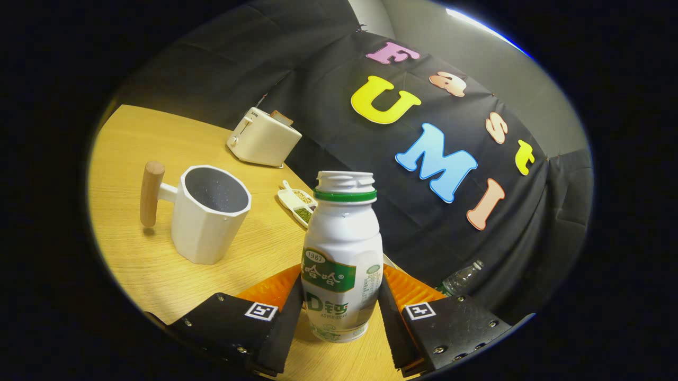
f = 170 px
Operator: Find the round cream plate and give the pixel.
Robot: Round cream plate not found.
Operator: Point to a white bottle.
Robot: (341,248)
